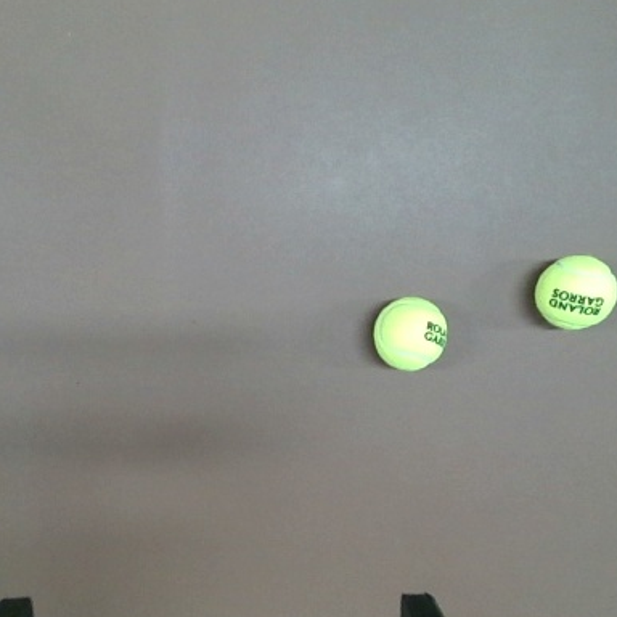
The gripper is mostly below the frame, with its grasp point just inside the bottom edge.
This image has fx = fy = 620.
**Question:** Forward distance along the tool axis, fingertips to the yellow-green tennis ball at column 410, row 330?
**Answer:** around 405 mm

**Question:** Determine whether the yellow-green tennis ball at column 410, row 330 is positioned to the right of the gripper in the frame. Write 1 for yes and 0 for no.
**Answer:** 1

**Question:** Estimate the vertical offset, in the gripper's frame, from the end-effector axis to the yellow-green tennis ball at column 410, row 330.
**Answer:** up 58 mm

